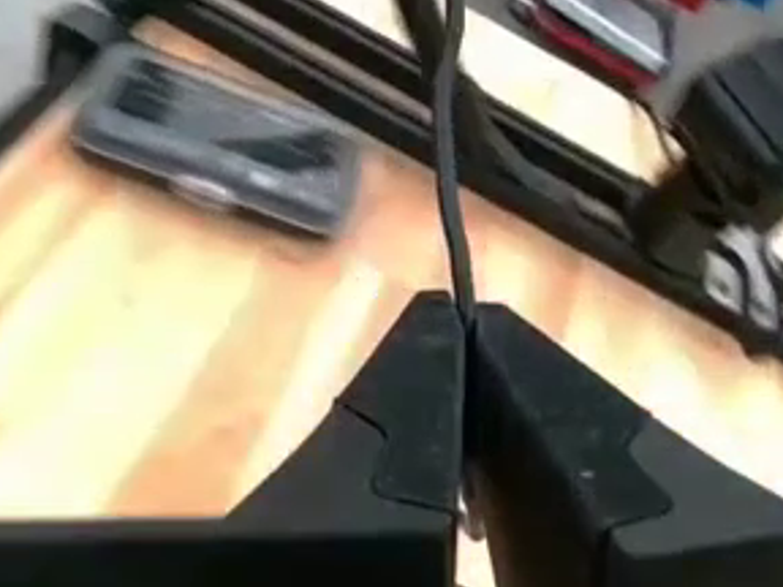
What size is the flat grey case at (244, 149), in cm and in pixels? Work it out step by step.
Real size ≈ 15.1 cm
Edges: (94, 95), (358, 190)
Size in the image = √((358 - 94)² + (190 - 95)²) = 281 px
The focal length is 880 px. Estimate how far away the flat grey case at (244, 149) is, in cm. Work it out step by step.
Distance = focal length · real size / size in the image = 880 · 15.1 / 281 = 47.3 cm
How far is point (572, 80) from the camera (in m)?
0.686
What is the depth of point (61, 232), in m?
0.435
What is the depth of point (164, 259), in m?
0.448
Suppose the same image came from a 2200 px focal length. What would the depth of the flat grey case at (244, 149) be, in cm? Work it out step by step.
Distance = focal length · real size / size in the image = 2200 · 15.1 / 281 = 118.2 cm
